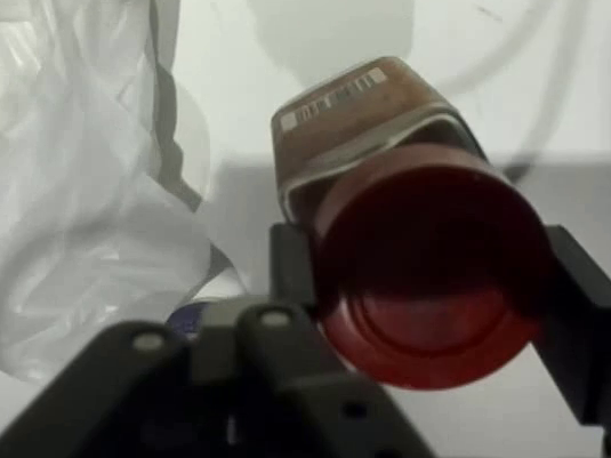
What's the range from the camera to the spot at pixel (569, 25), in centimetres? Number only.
29.7
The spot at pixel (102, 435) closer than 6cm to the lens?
No
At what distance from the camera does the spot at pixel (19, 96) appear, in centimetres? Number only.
32.1
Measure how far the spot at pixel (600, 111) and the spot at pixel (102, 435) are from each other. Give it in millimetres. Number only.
252
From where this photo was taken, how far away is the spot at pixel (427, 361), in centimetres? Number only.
15.7
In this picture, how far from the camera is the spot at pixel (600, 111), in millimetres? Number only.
305
